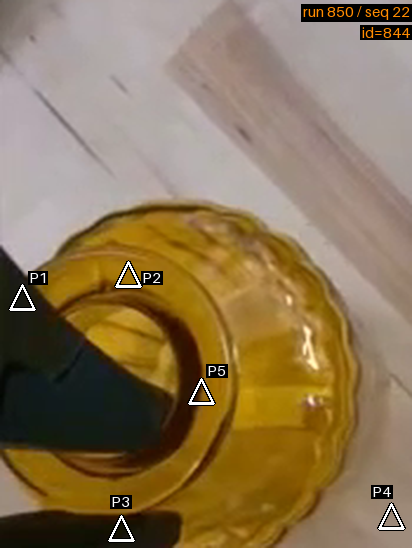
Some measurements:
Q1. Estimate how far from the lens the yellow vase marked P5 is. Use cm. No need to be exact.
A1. The yellow vase marked P5 is at a depth of 11 cm.

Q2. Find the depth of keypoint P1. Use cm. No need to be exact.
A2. The camera sees keypoint P1 at a depth of 7 cm.

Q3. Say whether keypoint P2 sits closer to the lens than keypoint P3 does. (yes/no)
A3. No

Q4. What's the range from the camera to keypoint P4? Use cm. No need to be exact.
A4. Keypoint P4 appears at a camera distance of 18 cm.

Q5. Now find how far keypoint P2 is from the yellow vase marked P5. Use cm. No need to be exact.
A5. A string stretched from the yellow vase marked P5 to keypoint P2 would measure 2 cm.

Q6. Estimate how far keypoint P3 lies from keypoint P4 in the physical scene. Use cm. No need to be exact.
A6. Measured point to point, keypoint P4 and keypoint P3 are 11 cm apart.

